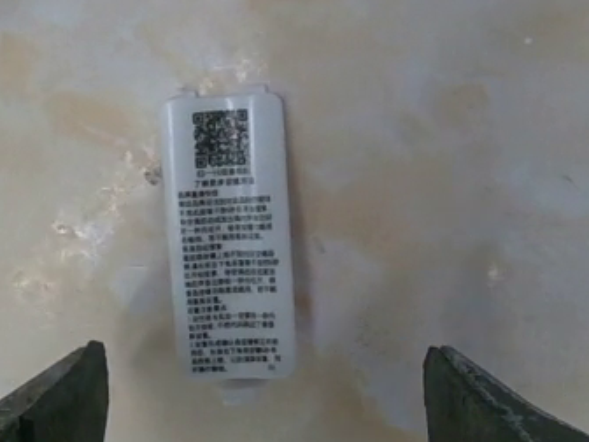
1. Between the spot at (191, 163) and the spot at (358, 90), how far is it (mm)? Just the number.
35
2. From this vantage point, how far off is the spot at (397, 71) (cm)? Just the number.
14.4
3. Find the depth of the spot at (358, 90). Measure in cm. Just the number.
14.6
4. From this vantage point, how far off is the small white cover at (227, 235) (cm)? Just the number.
15.2
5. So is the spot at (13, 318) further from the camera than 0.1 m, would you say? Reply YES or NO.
YES.
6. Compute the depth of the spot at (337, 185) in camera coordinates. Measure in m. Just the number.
0.150
